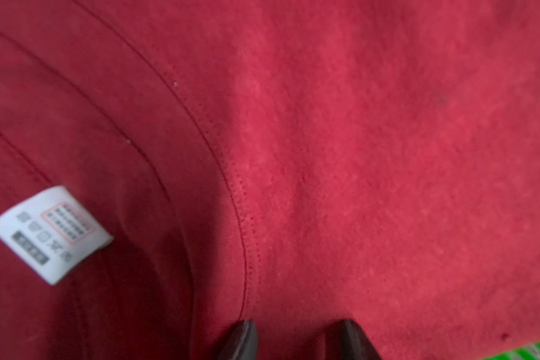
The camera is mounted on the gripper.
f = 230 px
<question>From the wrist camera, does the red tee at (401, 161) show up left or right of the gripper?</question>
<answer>right</answer>
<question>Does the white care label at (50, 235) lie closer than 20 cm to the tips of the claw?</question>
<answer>yes</answer>
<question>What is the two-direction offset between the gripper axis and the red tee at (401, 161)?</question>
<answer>right: 0.037 m, then up: 0.062 m</answer>
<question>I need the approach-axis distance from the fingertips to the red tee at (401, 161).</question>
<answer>0.018 m</answer>
